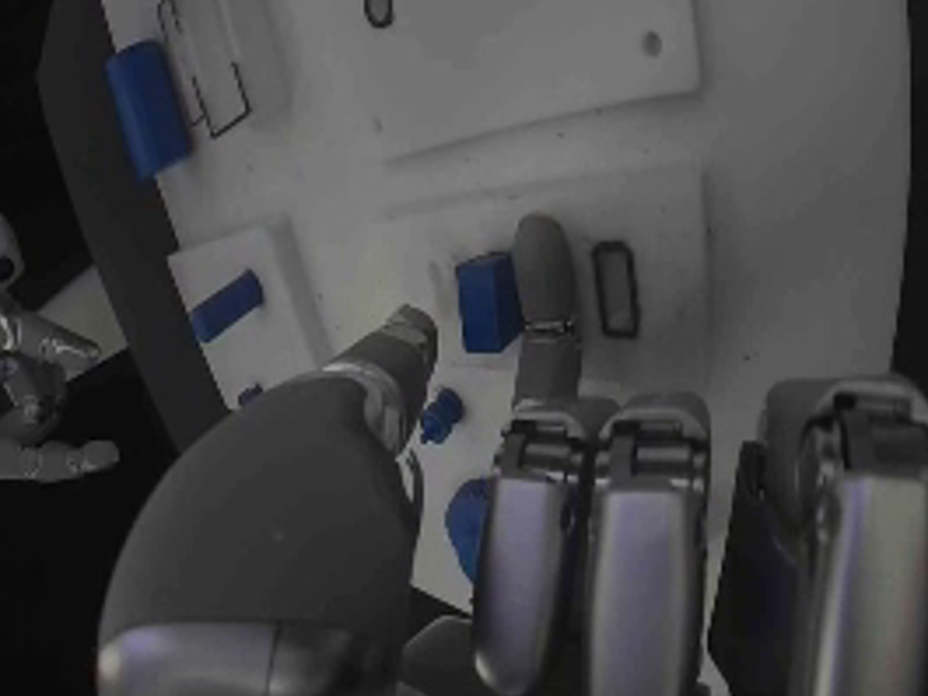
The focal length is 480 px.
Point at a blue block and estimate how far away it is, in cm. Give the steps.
Position in the image: (155, 138)
Edge pixels: (130, 45), (165, 166)
Apparent size = √((165 - 130)² + (166 - 45)²) = 126 px
Actual size ≈ 5.9 cm
Distance from the camera = focal length × actual size / apparent size = 480 × 5.9 / 126 = 22.5 cm
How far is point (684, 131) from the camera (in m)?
0.108
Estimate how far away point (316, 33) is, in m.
0.161
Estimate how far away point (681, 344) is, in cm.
12.6
